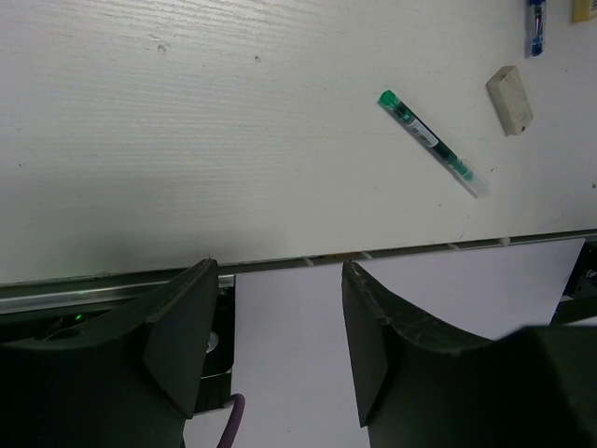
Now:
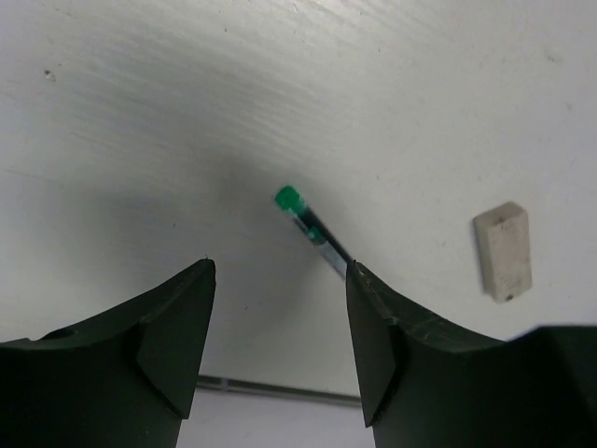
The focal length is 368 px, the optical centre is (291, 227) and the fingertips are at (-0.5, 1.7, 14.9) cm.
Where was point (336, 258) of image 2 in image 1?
[423, 128]
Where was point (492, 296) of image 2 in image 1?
[512, 134]
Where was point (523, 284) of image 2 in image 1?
[528, 115]
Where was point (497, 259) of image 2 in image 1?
[509, 102]
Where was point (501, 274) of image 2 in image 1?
[514, 113]
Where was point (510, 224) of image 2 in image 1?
[509, 76]
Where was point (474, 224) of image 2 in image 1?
[487, 87]
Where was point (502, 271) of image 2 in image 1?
[514, 110]
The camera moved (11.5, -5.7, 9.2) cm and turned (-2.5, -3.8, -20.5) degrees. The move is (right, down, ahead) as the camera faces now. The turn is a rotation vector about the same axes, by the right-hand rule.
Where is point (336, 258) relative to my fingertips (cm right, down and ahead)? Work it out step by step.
Match in image 1: (423, 128)
Lens distortion: small
Without the rotation = (423, 128) rotated by (2.5, 3.8, 20.5) degrees = (483, 167)
Parallax in x = 483 − 336 = 147 px
Pixels from centre = 483 − 291 = 192 px
Depth = (focal length × move right − pixels from centre × move ahead) / parallax = (368 × 11.5 − 192 × 9.2) / 147 = (4232 − 1766.4) / 147 = 2465.6 / 147 = 16.8 cm
Right of the camera = (x − centre x) × depth / focal length = (336 − 291) × 16.8 / 368 = 2.1 cm
Down from the camera = (y − centre y) × depth / focal length = (258 − 227) × 16.8 / 368 = 1.4 cm
Offset = (right, down, depth) − fingertips = (2.1, 1.4, 16.8) − (-0.5, 1.7, 14.9) = (2.6, -0.3, 1.9) cm
Is that point where the fingertips would close? maybe
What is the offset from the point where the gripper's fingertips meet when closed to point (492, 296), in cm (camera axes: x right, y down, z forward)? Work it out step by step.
Match in image 1: (512, 134)
Lens distortion: small
Without the rotation = (512, 134) rotated by (2.5, 3.8, 20.5) degrees = (571, 205)
Parallax in y = 205 − 296 = -91 px
Pixels from centre = 205 − 227 = -22 px
Depth = (focal length × move down − pixels from centre × move ahead) / parallax = (368 × (-5.7) − (-22) × 9.2) / (-91) = (-2097.6 − (-202.4)) / (-91) = -1895.2 / (-91) = 20.8 cm
Right of the camera = (x − centre x) × depth / focal length = (492 − 291) × 20.8 / 368 = 11.4 cm
Down from the camera = (y − centre y) × depth / focal length = (296 − 227) × 20.8 / 368 = 3.9 cm
Offset = (right, down, depth) − fingertips = (11.4, 3.9, 20.8) − (-0.5, 1.7, 14.9) = (11.9, 2.2, 5.9) cm
Is that point where the fingertips would close? no
